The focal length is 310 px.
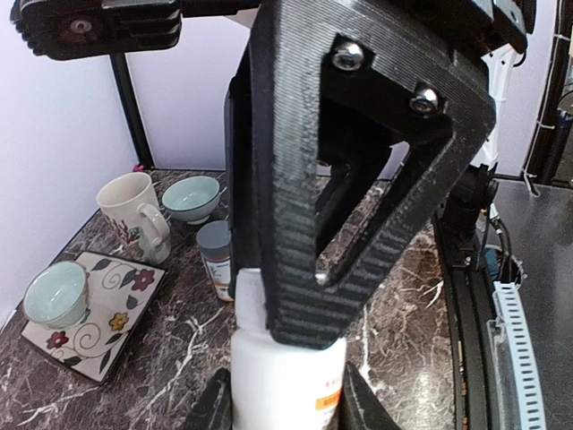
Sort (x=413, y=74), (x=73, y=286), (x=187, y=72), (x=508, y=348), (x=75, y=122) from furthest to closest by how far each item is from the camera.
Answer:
(x=187, y=72) → (x=75, y=122) → (x=73, y=286) → (x=508, y=348) → (x=413, y=74)

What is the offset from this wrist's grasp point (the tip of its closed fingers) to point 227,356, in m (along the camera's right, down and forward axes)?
(-0.066, 0.120, 0.258)

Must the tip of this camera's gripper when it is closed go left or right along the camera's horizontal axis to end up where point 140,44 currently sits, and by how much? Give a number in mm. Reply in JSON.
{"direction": "left", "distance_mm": 47}

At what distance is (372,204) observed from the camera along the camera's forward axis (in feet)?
1.847

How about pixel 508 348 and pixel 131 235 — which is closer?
pixel 508 348

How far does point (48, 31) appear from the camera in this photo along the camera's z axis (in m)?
0.061

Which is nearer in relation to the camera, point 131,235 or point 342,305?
point 342,305

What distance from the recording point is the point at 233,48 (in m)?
0.593

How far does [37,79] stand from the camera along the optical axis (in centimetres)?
43.9

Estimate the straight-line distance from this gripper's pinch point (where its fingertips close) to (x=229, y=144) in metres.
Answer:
0.081

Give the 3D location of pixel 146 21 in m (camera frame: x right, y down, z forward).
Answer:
(-0.038, -0.055, 0.070)

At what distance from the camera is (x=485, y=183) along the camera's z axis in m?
0.369

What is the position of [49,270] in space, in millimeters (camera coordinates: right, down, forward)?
(-364, 85, 388)

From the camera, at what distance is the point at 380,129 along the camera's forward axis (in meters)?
0.107

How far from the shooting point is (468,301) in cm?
37.0

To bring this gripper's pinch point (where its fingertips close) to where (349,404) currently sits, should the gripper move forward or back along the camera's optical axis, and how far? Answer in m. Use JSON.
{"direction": "back", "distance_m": 0.024}

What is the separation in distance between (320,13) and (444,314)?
1.367 ft

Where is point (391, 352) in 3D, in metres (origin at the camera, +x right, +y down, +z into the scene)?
(0.137, 0.166, 0.333)

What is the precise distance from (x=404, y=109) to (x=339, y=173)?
54mm

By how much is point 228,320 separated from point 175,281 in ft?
0.389

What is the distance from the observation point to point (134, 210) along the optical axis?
40.3cm

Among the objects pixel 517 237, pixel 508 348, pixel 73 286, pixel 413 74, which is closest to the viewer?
pixel 413 74

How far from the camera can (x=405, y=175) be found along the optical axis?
70 millimetres

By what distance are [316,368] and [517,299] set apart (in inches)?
17.78

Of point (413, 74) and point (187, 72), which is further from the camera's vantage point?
point (187, 72)

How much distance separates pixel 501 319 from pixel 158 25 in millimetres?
473
